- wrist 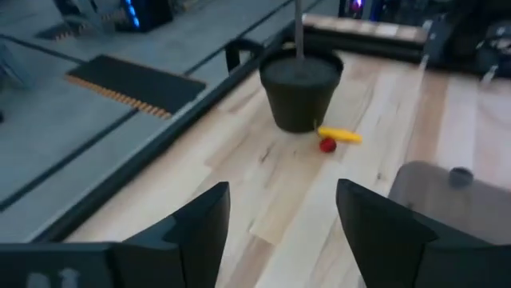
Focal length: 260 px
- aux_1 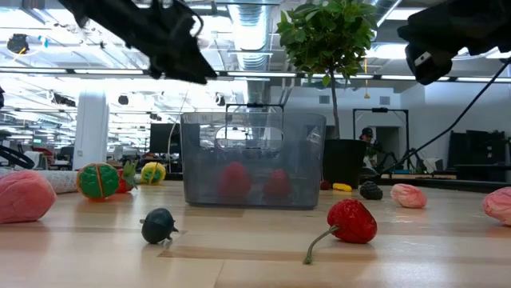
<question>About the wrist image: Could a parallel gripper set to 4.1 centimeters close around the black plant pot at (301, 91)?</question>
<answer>No</answer>
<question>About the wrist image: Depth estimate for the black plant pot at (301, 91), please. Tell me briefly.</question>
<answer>Somewhere near 34.3 centimeters.</answer>
